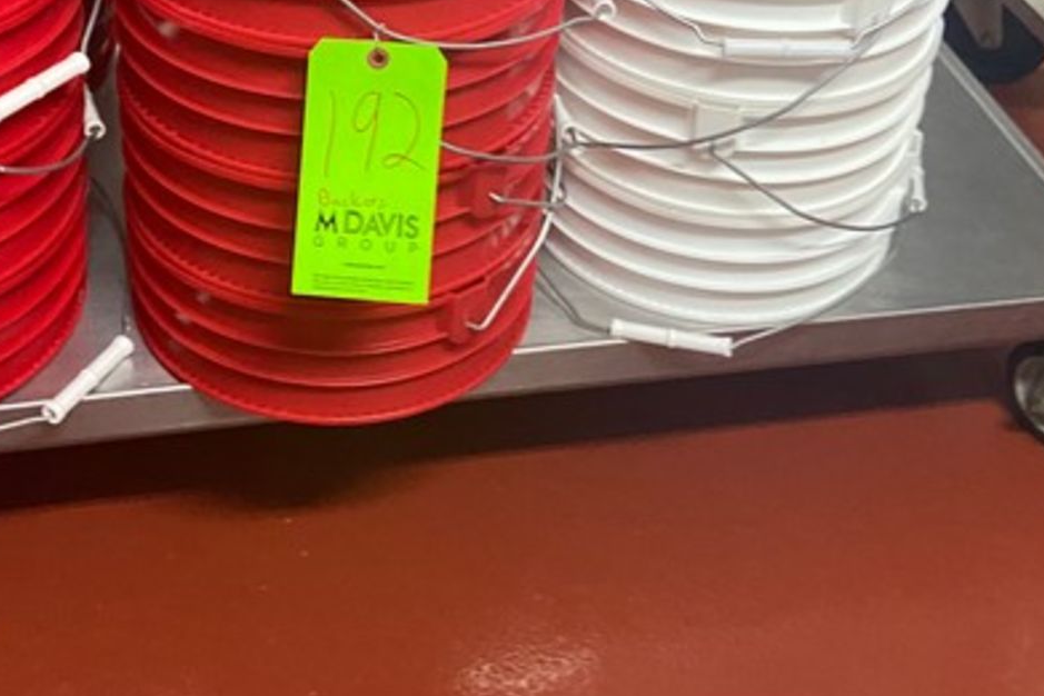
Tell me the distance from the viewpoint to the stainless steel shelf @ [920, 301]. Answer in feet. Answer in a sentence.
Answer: In camera coordinates, the stainless steel shelf @ [920, 301] has a depth of 5.4 ft.
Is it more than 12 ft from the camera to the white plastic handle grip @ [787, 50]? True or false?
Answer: false
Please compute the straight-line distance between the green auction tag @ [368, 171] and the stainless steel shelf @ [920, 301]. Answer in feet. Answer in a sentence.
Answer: A straight line from the green auction tag @ [368, 171] to the stainless steel shelf @ [920, 301] would be 1.4 ft long.
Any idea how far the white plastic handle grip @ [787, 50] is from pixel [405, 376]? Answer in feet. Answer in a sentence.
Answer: Pixel [405, 376] lies at a distance from the white plastic handle grip @ [787, 50] of about 1.0 ft.
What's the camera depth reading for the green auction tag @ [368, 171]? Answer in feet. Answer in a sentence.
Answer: The green auction tag @ [368, 171] sits 4.7 ft from the camera.
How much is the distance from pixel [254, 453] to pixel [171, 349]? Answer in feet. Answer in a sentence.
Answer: Pixel [254, 453] and pixel [171, 349] are 0.6 ft apart.
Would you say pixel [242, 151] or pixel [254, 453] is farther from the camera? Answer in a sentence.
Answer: Looking at pixel [242, 151] and pixel [254, 453], the one further back is pixel [254, 453].
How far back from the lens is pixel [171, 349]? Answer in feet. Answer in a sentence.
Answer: Pixel [171, 349] sits 5.1 ft from the camera.
